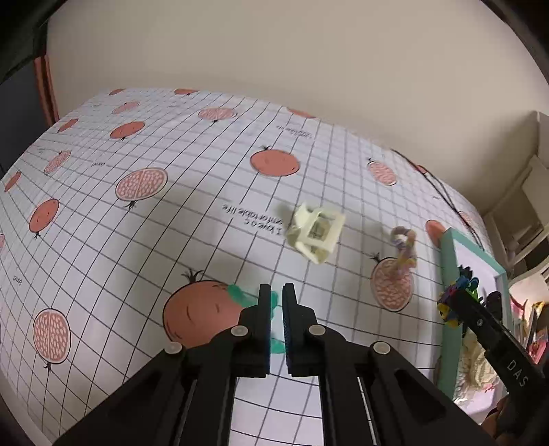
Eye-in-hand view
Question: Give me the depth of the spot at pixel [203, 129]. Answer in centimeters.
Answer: 30.4 centimetres

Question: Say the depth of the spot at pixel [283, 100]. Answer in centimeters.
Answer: 42.1 centimetres

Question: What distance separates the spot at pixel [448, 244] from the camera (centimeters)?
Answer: 23.5 centimetres

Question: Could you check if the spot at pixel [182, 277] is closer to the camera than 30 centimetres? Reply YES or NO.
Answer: YES

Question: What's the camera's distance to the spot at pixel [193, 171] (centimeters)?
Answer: 24.5 centimetres

